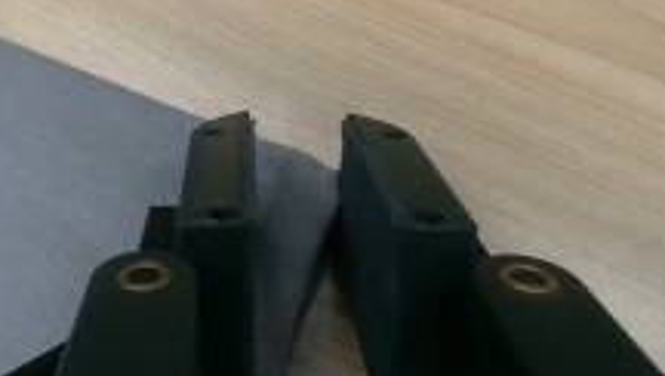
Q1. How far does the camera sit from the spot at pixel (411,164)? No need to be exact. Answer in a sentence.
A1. In this image, the depth of the spot at pixel (411,164) is roughly 86 mm.

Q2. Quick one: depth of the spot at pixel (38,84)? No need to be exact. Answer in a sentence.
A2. The spot at pixel (38,84) is at a depth of 109 mm.

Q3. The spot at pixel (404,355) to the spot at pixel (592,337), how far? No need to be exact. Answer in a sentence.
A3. A straight line from the spot at pixel (404,355) to the spot at pixel (592,337) would be 21 mm long.

